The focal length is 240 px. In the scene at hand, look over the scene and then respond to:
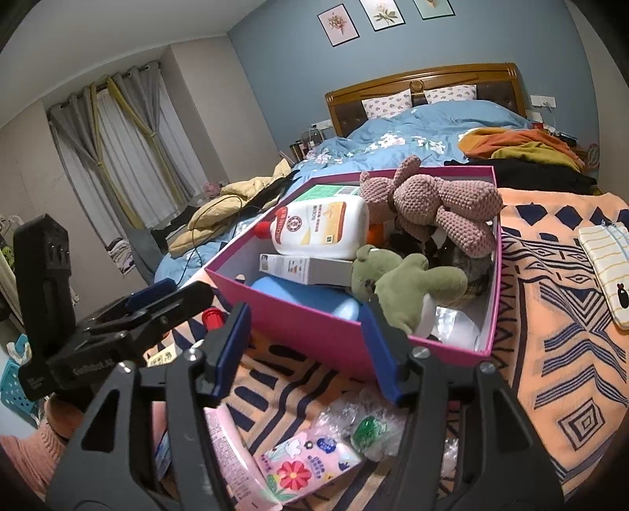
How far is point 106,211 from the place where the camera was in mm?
1735

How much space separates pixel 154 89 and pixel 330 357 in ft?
9.781

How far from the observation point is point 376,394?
152 mm

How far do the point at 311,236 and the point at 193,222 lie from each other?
3.105ft

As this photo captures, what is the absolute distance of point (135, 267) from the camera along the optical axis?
1741 millimetres

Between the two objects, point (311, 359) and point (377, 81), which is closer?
point (311, 359)

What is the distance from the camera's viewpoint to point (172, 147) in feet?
7.191

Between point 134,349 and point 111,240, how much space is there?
2.467 m

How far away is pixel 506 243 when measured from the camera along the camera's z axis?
0.236 metres

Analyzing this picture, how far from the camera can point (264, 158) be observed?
8.840ft

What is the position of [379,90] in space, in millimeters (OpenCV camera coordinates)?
(626, -1291, 1644)

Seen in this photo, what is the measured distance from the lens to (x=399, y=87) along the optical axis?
153.6 cm

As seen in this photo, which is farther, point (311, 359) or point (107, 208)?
point (107, 208)

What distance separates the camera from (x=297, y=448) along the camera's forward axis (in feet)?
0.463

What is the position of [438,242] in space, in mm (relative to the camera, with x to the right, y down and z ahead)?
(134, -3, 216)

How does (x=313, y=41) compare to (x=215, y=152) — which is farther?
(x=215, y=152)

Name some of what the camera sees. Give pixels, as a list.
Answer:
- tissue pack (303, 464)

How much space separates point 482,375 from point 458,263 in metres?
0.152
